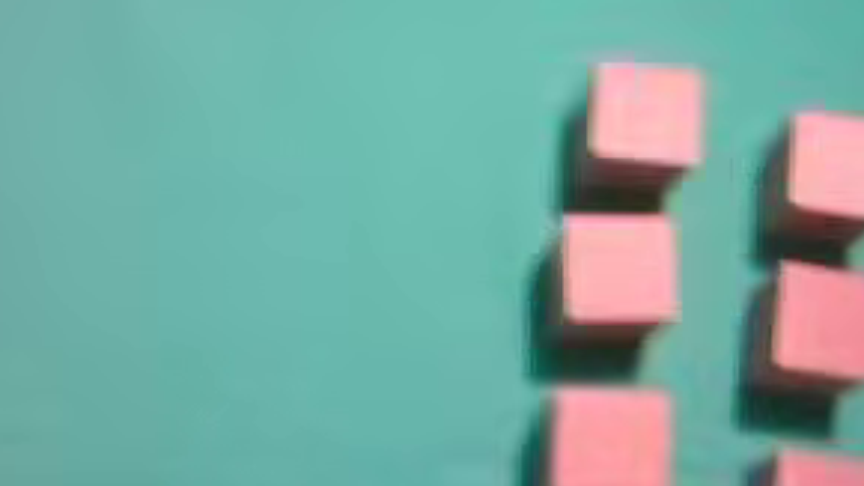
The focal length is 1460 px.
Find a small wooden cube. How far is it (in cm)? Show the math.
Position in the image: (832, 180)
Opposite edges: (828, 239), (839, 114)
Apparent span = √((839 − 828)² + (239 − 114)²) = 125 px
Actual span ≈ 3.7 cm
Depth = focal length × actual span ÷ apparent span = 1460 × 3.7 ÷ 125 = 43.2 cm
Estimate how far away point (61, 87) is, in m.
0.421
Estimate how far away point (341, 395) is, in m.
0.409
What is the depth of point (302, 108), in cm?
43.4
